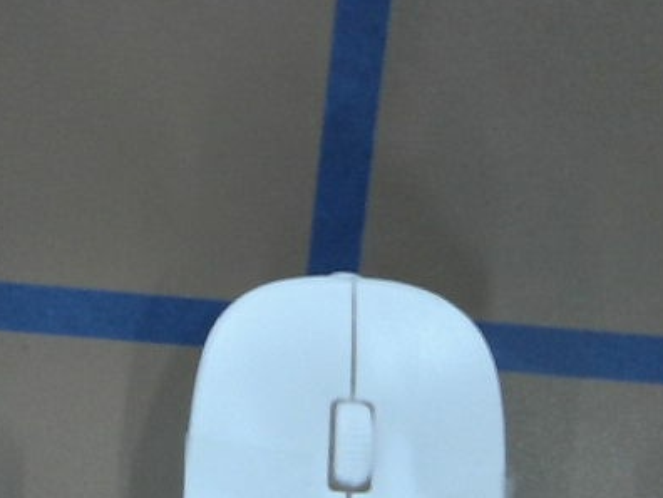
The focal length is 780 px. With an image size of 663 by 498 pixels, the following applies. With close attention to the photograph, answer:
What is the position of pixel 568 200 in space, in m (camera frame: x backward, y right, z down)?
(-0.157, 0.046, -0.010)

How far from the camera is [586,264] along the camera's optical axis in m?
0.160

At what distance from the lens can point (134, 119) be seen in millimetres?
145

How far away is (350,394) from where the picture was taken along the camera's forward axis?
13.5cm

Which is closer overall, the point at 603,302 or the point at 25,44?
the point at 25,44

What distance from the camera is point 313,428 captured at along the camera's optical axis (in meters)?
0.134

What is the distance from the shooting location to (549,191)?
15.6cm

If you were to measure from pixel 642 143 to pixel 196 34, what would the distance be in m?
0.088

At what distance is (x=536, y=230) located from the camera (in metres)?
0.157

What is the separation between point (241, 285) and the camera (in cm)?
15.5

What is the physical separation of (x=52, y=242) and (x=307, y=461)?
0.213 ft

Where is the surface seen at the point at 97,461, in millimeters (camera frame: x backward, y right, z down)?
(-161, -49, 44)

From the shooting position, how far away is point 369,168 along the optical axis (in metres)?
0.152

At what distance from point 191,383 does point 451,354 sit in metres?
0.054

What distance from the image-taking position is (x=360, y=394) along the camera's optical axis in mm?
135

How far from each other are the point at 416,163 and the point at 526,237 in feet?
0.087

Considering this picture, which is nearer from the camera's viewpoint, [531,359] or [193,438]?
[193,438]

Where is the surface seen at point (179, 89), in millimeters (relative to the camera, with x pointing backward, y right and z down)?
(-145, -29, -30)

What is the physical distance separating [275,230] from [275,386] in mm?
33

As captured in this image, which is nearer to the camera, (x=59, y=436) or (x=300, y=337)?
(x=300, y=337)

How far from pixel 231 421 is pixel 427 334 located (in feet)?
0.122
